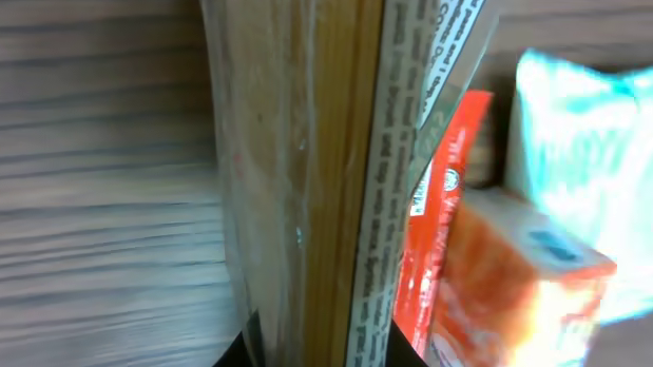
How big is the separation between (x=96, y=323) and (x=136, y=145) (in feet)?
0.219

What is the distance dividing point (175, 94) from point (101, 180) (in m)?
0.034

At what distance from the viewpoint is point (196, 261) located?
0.116 meters

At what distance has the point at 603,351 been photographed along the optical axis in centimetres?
19.6

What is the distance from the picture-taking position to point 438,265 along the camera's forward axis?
104mm

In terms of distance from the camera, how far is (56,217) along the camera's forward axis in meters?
0.100

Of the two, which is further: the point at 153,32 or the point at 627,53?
the point at 627,53

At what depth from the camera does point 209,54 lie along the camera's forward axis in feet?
0.302

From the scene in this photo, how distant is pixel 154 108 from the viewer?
0.310 ft

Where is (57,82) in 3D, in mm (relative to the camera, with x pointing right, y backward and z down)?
(-69, -87, -26)

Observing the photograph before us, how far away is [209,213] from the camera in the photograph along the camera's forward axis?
0.110 metres

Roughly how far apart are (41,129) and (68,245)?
1.43 inches

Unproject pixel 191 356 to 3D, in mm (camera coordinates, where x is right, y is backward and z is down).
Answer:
(-52, -131, 67)

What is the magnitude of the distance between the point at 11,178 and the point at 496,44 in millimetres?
148

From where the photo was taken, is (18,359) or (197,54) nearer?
(197,54)

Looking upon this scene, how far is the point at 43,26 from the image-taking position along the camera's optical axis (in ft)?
0.270

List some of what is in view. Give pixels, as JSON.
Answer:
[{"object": "snack packet", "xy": [308, 176]}, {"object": "orange box", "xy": [511, 281]}, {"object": "red sachet", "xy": [452, 176]}]

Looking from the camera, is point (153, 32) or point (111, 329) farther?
point (111, 329)
